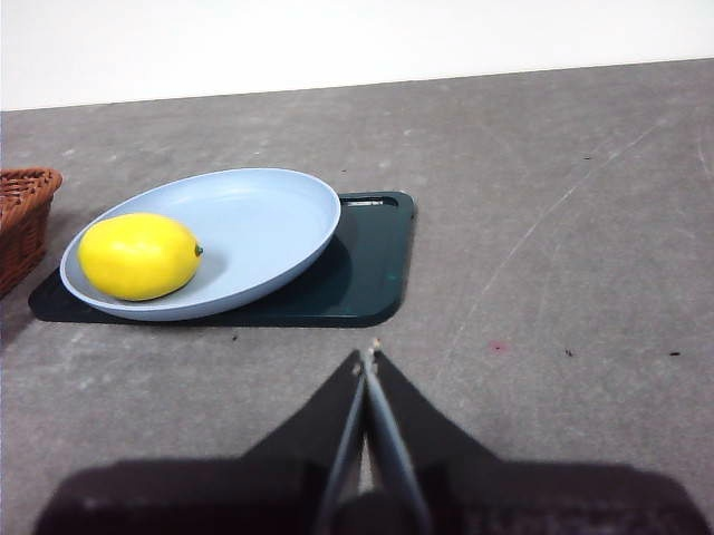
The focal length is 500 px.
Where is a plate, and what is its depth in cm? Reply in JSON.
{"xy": [263, 223], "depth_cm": 40.7}
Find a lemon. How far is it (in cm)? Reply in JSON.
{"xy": [137, 256], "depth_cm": 31.1}
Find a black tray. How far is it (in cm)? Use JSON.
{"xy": [353, 287], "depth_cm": 33.6}
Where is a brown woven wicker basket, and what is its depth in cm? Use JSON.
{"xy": [30, 183], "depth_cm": 41.6}
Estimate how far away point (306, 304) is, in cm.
32.6
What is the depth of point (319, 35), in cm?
70.6
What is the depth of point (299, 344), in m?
0.305
